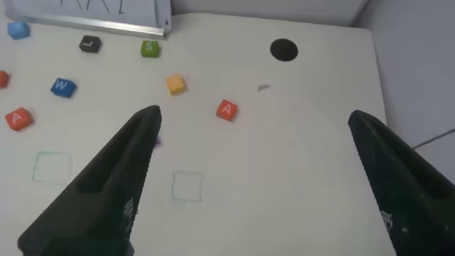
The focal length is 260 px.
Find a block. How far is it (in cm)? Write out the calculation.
Location: (19, 119)
Opposite edges: (15, 111), (23, 128)
Size in pixels = sqrt((23 - 15)**2 + (128 - 111)**2) = 19 px
Physical size ~ 3.3 cm
Depth = focal length * physical size / size in pixels = 260 * 3.3 / 19 = 45.2 cm
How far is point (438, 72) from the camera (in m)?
0.395
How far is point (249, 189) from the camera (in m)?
0.431
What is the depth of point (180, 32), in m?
0.543
